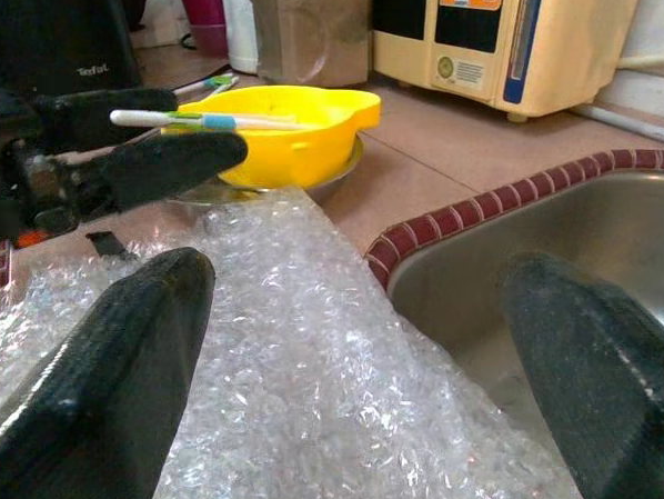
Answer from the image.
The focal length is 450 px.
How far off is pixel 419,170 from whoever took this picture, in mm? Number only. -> 338
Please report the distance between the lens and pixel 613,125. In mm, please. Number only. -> 399
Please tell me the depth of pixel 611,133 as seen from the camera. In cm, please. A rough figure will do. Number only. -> 39
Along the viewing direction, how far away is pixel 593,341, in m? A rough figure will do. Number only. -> 0.07
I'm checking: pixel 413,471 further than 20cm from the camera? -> No.
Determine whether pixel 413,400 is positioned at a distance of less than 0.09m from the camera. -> No.
